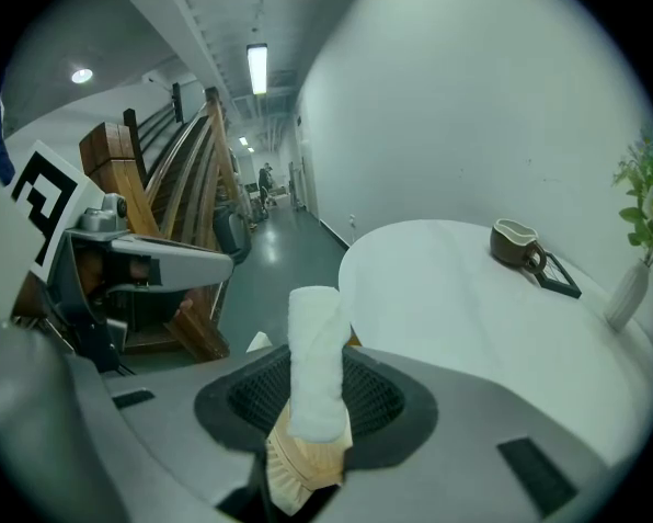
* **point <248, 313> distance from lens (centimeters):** 119.0
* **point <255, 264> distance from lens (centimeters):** 180.3
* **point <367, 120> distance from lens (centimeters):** 87.9
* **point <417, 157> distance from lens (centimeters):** 65.0
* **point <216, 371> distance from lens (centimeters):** 5.9
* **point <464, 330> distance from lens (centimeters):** 15.1
